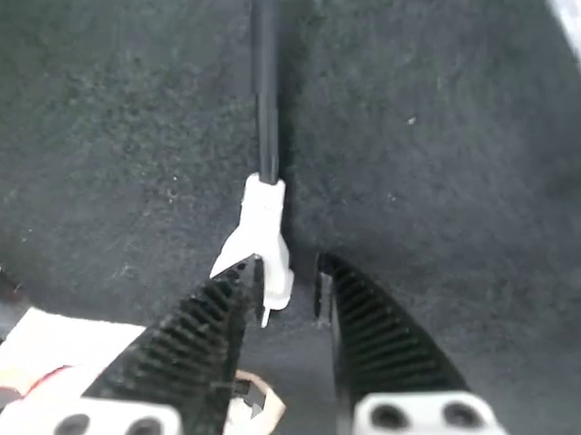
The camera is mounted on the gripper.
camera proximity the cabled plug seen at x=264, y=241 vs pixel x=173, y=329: Pixel x=173, y=329
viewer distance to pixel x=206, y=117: 110mm
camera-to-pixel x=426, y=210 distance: 116mm
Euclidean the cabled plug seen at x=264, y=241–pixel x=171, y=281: 43mm
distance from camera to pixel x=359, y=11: 90mm
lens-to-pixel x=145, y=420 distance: 74mm
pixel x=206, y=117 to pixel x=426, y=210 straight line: 62mm
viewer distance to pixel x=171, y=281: 151mm
